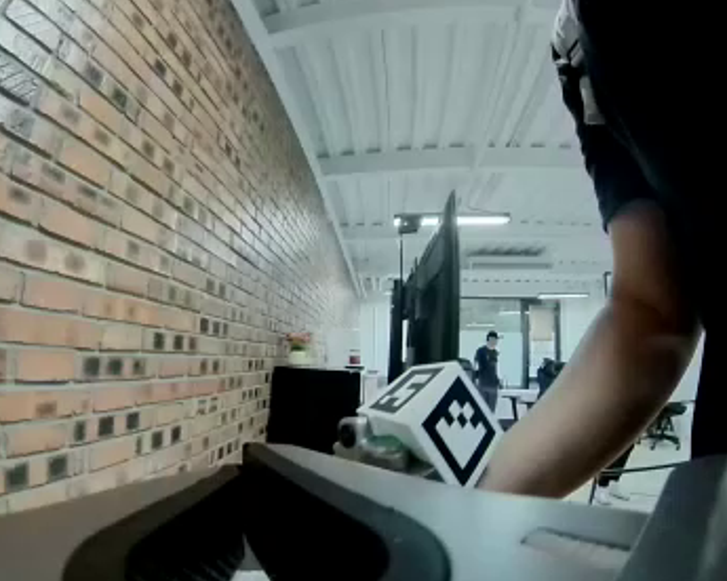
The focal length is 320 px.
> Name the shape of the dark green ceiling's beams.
The ceiling isn't dark green but white, and its beams are long and straight.
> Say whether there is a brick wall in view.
Yes, there is.
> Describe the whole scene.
The view looks across an office-like room with a tan and dark patterned brick wall on the left and a white ribbed ceiling above. A person's bare arm reaches down on the right beside a white cube with black printed patterns, with a large dark screen seen edge-on behind it. Farther back, another person in dark clothes stands near desks and glass panels.
> Which is the more distant of the point at x=247, y=325 and the point at x=226, y=217? Tell me briefly.
That's the point at x=247, y=325.
> Checking: how far is the point at x=247, y=325 from the ceiling lamp near x=416, y=222? A rough figure will do. Tell me briefly.
approx 1.2 metres
> The ceiling lamp near x=416, y=222 — depth? A rough figure will do. Tell me briefly.
It's roughly 1.9 metres from the lens.
